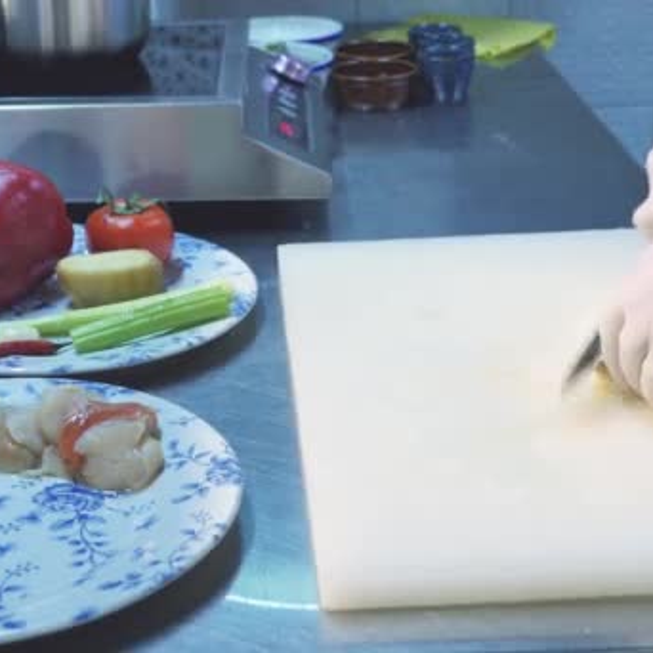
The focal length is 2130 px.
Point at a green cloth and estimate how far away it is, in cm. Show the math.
Location: (485, 35)
Edges: (367, 35), (554, 41)
Span in pixels = √((554 − 367)² + (41 − 35)²) = 187 px
Physical span ≈ 18.3 cm
Depth = focal length × physical span / span in pixels = 2130 × 18.3 / 187 = 208.4 cm
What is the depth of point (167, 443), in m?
1.252
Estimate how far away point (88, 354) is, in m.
1.392
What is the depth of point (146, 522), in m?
1.193
